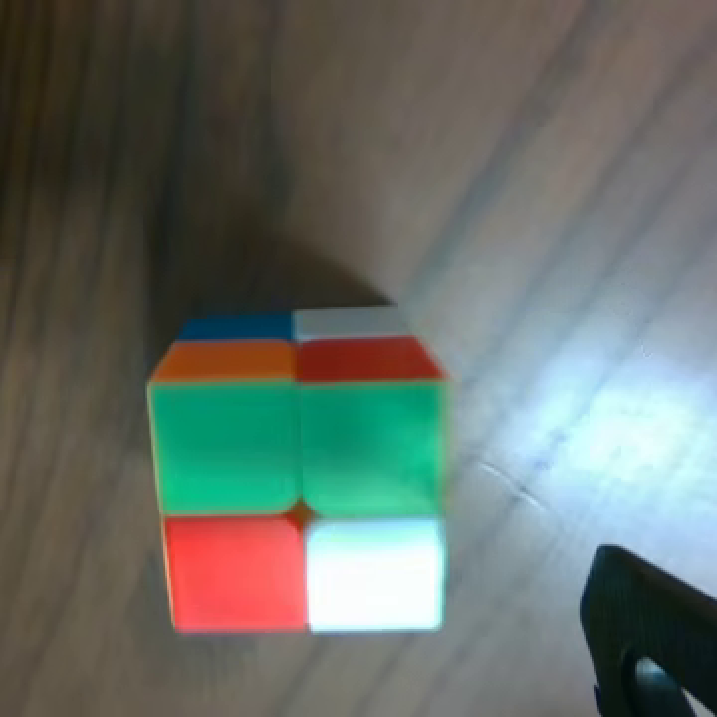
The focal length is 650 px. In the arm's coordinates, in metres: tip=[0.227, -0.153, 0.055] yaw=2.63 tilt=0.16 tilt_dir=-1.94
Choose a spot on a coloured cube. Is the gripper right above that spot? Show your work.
Coloured cube: at (295, 397)
Going straight down, the gripper lands at: (266, 530)
Error right in the picture ≈ 0.005 m
Error up in the picture ≈ 0.024 m
Picture right, in the arm's axes = (cos(yaw), sin(yaw)) = (cos(2.63), sin(2.63)) = (-0.872, 0.490)
Picture up, in the arm's axes = (-sin(yaw), cos(yaw)) = (-0.490, -0.872)
Move = error right × picture right + error up × picture up = 0.005 × (-0.872, 0.490) + 0.024 × (-0.490, -0.872) = (-0.016, -0.018) m
New position = tip + move = (0.227, -0.153) + (-0.016, -0.018) = (0.211, -0.171) m
Length of the move = √((-0.016)² + (-0.018)²) = 0.024 m
Lined up (within 0.02 m)? 0.024 ≥ 0.02, so no
